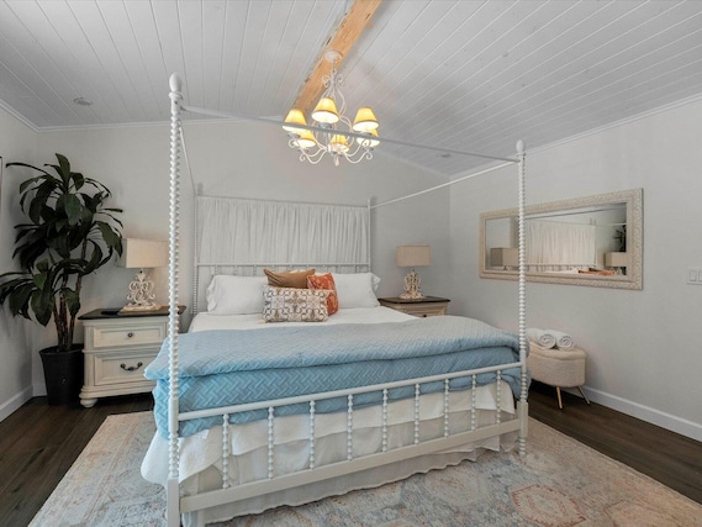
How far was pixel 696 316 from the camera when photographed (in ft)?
8.07

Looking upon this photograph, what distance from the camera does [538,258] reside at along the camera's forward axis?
3.50 m

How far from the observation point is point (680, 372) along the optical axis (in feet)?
8.32

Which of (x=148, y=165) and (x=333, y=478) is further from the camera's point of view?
(x=148, y=165)

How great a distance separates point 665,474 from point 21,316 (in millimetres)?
4650

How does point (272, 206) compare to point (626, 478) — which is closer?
point (626, 478)

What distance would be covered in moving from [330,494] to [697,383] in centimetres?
256

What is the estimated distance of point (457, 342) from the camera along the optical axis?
2.00 metres

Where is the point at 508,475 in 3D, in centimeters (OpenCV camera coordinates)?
(88, 119, 199)

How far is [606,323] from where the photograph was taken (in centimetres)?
298

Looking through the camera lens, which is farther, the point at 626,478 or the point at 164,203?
the point at 164,203

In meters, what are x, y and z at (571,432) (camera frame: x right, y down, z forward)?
(1.55, 1.19, 2.53)

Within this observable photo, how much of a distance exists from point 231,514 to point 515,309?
10.7 feet

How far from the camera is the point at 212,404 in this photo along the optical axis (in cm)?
147

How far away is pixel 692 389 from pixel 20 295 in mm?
4769

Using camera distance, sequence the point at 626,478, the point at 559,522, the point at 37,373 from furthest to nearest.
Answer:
the point at 37,373
the point at 626,478
the point at 559,522

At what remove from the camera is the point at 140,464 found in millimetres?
2008

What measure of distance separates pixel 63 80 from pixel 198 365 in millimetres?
2373

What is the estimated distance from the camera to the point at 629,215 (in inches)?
111

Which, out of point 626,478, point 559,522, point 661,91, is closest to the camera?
point 559,522

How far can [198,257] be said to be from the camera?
135 inches

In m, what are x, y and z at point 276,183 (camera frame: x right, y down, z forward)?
(-0.82, -0.88, 3.78)

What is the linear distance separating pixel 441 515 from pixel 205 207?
315 cm
